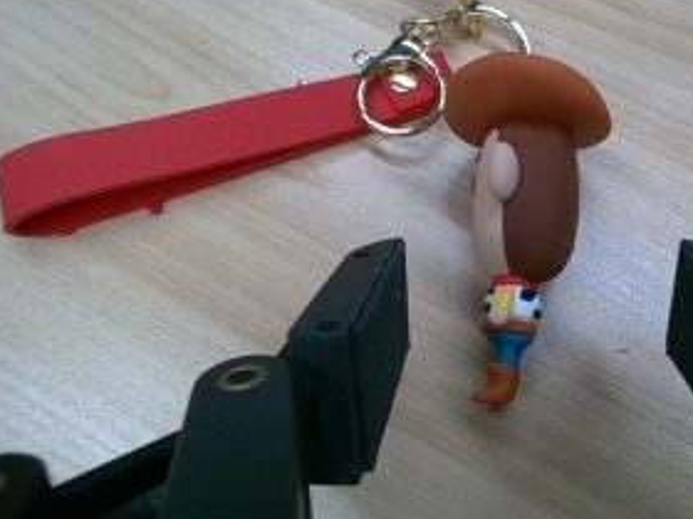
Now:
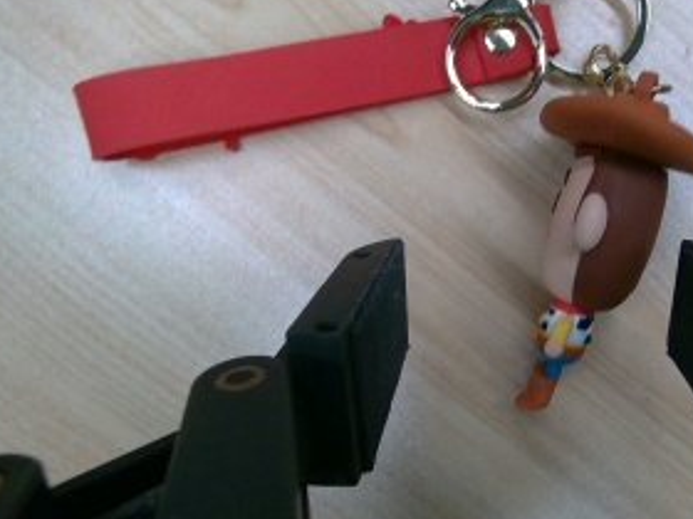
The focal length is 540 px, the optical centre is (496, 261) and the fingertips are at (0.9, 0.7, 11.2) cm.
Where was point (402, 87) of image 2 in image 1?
[321, 129]
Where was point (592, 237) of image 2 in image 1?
[508, 180]
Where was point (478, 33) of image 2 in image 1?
[383, 78]
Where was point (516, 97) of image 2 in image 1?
[425, 120]
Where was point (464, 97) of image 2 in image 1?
[377, 128]
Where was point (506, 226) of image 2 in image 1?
[437, 242]
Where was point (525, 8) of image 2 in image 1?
[420, 53]
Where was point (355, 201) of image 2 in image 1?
[282, 242]
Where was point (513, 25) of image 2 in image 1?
[413, 69]
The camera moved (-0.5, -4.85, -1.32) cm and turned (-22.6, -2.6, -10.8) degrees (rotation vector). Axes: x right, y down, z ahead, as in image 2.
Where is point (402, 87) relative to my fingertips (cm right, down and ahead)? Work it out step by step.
Same point in image 1: (321, 129)
Lens distortion: small
With the camera's turn undone = (321, 129) rotated by (22.6, 2.6, 10.8) degrees = (369, -169)
Parallax in y = -169 - 87 = -256 px
Pixels from centre = -169 - 261 = -430 px
Depth = (focal length * move down - pixels from centre * move ahead) / parallax = (540 * (-4.85) - (-430) * (-1.32)) / (-256) = (-2619 - 567.6) / (-256) = -3186.6 / (-256) = 12.4 cm
Right of the camera = (x - centre x) * depth / focal length = (402 - 496) * 12.4 / 540 = -2.2 cm
Down from the camera = (y - centre y) * depth / focal length = (87 - 261) * 12.4 / 540 = -4.0 cm
Offset = (right, down, depth) - fingertips = (-2.2, -4.0, 12.4) - (0.9, 0.7, 11.2) = (-3.1, -4.7, 1.2) cm
Would the fingertips close on that exact spot? no
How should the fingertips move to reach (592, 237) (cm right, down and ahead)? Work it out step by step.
Same point in image 1: (508, 180)
Lens distortion: small
With the camera's turn undone = (508, 180) rotated by (22.6, 2.6, 10.8) degrees = (576, -57)
Parallax in y = -57 - 237 = -294 px
Pixels from centre = -57 - 261 = -318 px
Depth = (focal length * move down - pixels from centre * move ahead) / parallax = (540 * (-4.85) - (-318) * (-1.32)) / (-294) = (-2619 - 419.76) / (-294) = -3038.76 / (-294) = 10.3 cm
Right of the camera = (x - centre x) * depth / focal length = (592 - 496) * 10.3 / 540 = 1.8 cm
Down from the camera = (y - centre y) * depth / focal length = (237 - 261) * 10.3 / 540 = -0.5 cm
Offset = (right, down, depth) - fingertips = (1.8, -0.5, 10.3) - (0.9, 0.7, 11.2) = (0.9, -1.2, -0.9) cm
Would the fingertips close on that exact spot? maybe
